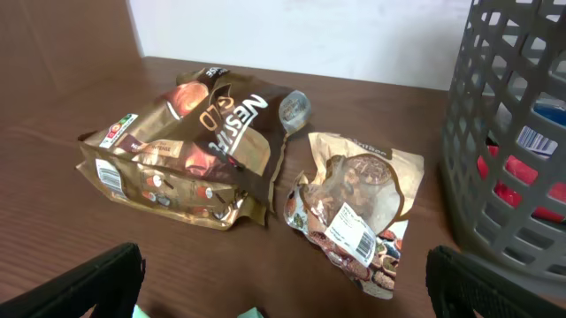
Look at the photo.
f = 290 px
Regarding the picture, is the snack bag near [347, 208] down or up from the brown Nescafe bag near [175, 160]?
Down
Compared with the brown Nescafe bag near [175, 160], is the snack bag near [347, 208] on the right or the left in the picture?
Right
